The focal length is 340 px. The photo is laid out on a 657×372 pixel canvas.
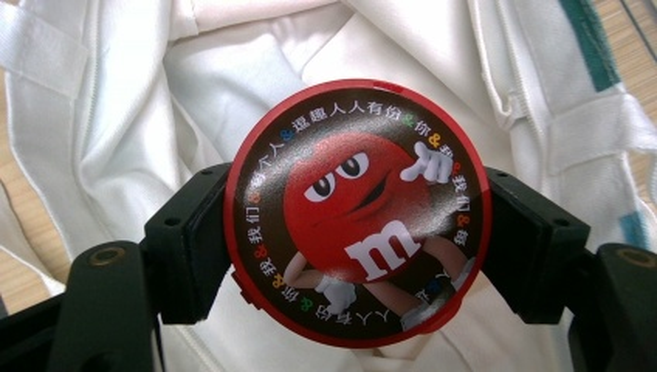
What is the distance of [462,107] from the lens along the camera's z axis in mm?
205

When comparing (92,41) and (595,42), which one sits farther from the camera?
(92,41)

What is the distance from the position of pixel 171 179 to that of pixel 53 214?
0.172 feet

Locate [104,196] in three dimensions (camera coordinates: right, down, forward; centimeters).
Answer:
(-10.5, 0.5, 15.6)

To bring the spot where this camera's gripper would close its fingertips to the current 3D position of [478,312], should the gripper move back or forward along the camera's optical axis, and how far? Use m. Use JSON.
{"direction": "forward", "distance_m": 0.049}

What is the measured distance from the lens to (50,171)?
13.3 cm

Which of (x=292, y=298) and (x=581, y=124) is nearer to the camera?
(x=292, y=298)

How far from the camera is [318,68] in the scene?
0.214 metres

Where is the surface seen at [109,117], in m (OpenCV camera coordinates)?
(-0.104, -0.033, 0.158)

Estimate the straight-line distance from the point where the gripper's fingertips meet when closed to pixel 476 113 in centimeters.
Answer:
12.9

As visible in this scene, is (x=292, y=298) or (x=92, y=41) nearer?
(x=292, y=298)

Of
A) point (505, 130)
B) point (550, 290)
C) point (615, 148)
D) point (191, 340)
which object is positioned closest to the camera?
point (550, 290)

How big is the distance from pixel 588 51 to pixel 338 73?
12.8 centimetres

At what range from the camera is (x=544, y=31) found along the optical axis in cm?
14.1

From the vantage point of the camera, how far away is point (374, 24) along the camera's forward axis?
19.3cm

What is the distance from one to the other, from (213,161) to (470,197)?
15.7 cm

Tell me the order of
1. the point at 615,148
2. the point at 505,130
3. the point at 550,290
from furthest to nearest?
1. the point at 505,130
2. the point at 615,148
3. the point at 550,290

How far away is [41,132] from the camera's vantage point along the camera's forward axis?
134 mm

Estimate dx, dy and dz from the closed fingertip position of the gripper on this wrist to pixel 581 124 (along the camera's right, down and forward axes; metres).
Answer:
(0.086, -0.025, 0.015)

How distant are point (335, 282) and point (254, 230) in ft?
0.076

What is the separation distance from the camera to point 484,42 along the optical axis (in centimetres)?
16.4

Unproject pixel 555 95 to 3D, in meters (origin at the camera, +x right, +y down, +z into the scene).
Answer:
(0.094, -0.038, 0.139)

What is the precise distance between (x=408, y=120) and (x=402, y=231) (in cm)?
2.7

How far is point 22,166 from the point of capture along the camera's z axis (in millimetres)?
122

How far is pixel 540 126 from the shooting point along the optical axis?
0.144 metres

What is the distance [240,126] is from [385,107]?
0.151 metres

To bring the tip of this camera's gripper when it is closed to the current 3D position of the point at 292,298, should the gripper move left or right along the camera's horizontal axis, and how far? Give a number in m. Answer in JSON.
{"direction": "left", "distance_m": 0.019}
